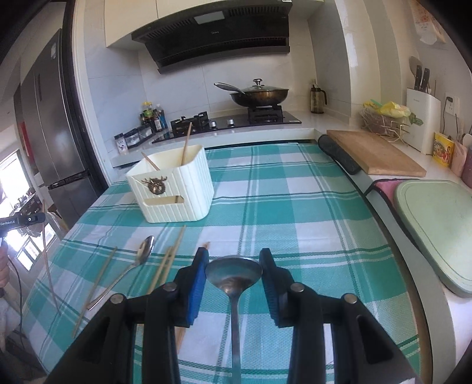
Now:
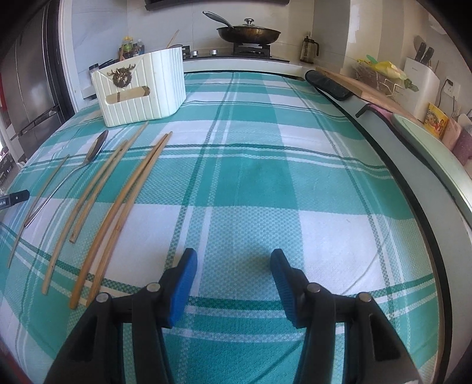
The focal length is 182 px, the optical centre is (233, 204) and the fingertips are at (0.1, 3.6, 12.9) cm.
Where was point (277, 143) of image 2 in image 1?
[294, 250]
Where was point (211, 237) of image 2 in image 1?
[247, 335]
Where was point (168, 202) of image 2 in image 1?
[217, 311]
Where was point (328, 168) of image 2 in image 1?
[333, 267]
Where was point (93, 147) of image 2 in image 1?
[142, 249]
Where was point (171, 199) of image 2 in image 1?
[218, 308]
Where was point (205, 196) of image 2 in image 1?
[242, 306]
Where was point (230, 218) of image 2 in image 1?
[259, 322]
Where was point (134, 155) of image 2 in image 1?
[181, 264]
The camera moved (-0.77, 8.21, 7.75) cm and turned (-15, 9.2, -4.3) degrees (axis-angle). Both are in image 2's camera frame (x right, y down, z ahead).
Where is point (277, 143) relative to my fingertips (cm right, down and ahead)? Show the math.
In image 1: (294, 250)
Lens distortion: too large to triangulate
Depth ≈ 22.0 cm
Right of the camera ≈ 5.7 cm
Down from the camera ≈ -7.8 cm
From the fingertips = (right, down, depth) − fingertips = (5.7, -7.8, 22.0) − (0.1, 3.6, 12.9) = (5.6, -11.4, 9.1) cm
Would the fingertips close on that exact spot? no
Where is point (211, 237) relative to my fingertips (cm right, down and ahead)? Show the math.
In image 1: (247, 335)
Lens distortion: too large to triangulate
Depth ≈ 13.6 cm
Right of the camera = (x − centre x) × depth ÷ focal length = (211 − 233) × 13.6 ÷ 182 = -1.6 cm
Down from the camera = (y − centre y) × depth ÷ focal length = (237 − 204) × 13.6 ÷ 182 = 2.5 cm
From the fingertips = (right, down, depth) − fingertips = (-1.6, 2.5, 13.6) − (0.1, 3.6, 12.9) = (-1.7, -1.1, 0.7) cm
Would the fingertips close on that exact spot? maybe
